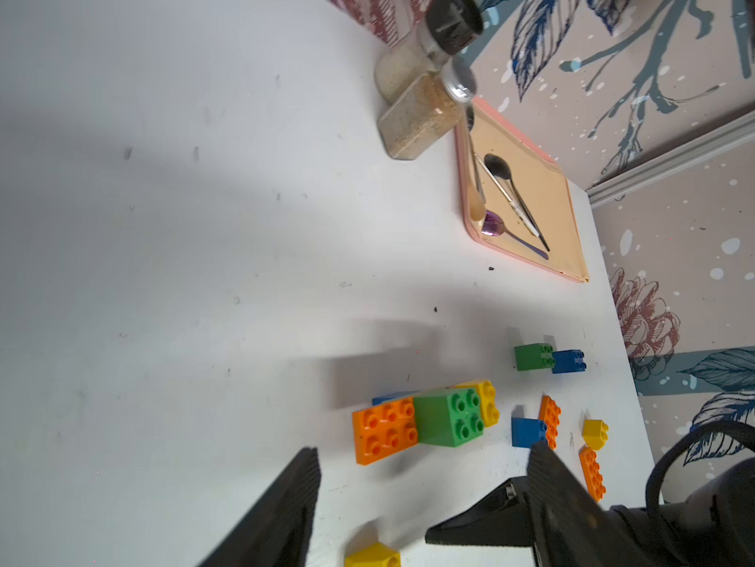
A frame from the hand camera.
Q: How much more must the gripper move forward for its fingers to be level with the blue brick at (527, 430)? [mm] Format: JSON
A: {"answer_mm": 211}
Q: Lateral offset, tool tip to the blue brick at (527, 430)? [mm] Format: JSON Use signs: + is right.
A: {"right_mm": 134}
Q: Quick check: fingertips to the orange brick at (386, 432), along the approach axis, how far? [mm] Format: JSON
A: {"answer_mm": 90}
